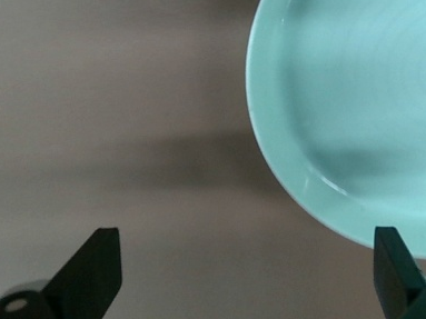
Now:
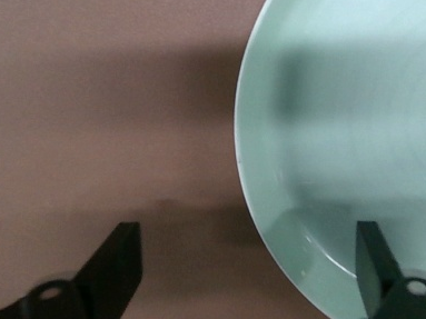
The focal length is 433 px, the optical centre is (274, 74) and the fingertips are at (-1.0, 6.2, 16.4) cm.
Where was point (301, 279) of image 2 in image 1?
[300, 196]
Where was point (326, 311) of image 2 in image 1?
[321, 220]
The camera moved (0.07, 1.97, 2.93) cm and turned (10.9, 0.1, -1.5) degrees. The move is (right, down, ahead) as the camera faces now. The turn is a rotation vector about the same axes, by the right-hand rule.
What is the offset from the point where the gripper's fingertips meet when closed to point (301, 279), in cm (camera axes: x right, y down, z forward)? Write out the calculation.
In image 1: (300, 196)
Lens distortion: small
With the camera's turn undone = (300, 196) rotated by (-10.9, -0.1, 1.5) degrees = (297, 292)
Parallax in y = 292 - 279 = 13 px
Pixels from centre = 292 - 74 = 218 px
Depth = (focal length · move down - pixels from centre · move ahead) / parallax = (433 · 1.97 - 218 · 2.93) / 13 = (853.01 - 638.74) / 13 = 214.27 / 13 = 16.5 cm
Right of the camera = (x - centre x) · depth / focal length = (301 - 274) · 16.5 / 433 = 1.0 cm
Down from the camera = (y - centre y) · depth / focal length = (279 - 74) · 16.5 / 433 = 7.8 cm
From the fingertips = (right, down, depth) - fingertips = (1.0, 7.8, 16.5) - (-1.0, 6.2, 16.4) = (2.0, 1.6, 0.1) cm
Between the fingers? maybe
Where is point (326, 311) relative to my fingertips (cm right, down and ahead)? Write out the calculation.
In image 1: (321, 220)
Lens distortion: small, but there's too little parallax to triangulate reliably
Depth by eye ≈ 16.6 cm
Right of the camera = (x - centre x) · depth / focal length = (326 - 274) · 16.6 / 433 = 2.0 cm
Down from the camera = (y - centre y) · depth / focal length = (311 - 74) · 16.6 / 433 = 9.1 cm
From the fingertips = (right, down, depth) - fingertips = (2.0, 9.1, 16.6) - (-1.0, 6.2, 16.4) = (3.0, 2.9, 0.2) cm
Between the fingers? no
